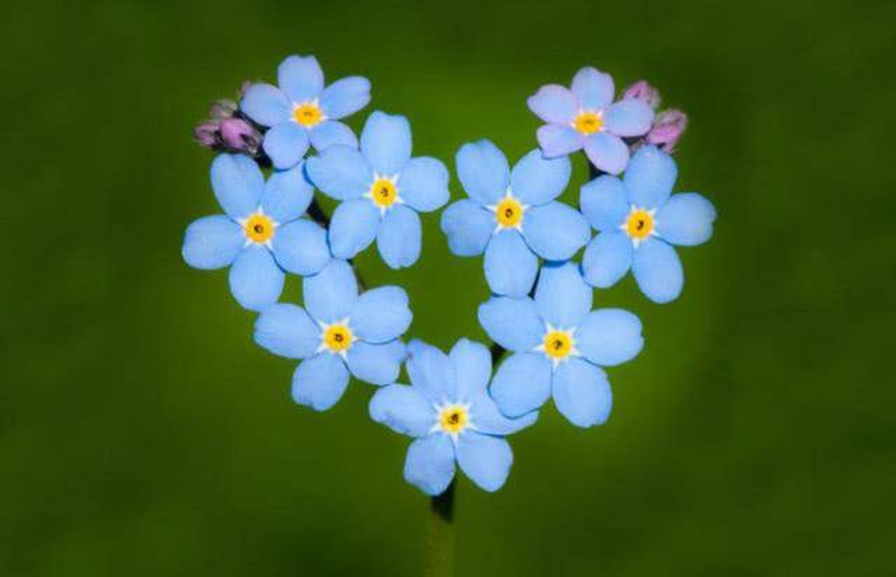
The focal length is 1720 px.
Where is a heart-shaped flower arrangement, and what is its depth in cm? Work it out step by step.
Pixel: (472, 228)
Opposite edges: (191, 224), (682, 283)
Apparent size = √((682 − 191)² + (283 − 224)²) = 495 px
Real size ≈ 2.4 cm
Depth = focal length × real size / apparent size = 1720 × 2.4 / 495 = 8.3 cm
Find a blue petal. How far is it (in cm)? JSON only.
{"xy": [555, 230], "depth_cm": 8.4}
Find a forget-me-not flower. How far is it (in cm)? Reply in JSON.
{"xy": [559, 348], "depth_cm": 8.4}
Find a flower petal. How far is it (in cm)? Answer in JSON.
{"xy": [287, 331], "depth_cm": 8.4}
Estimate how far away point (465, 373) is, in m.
0.083
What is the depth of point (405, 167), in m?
0.085
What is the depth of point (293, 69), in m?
0.090
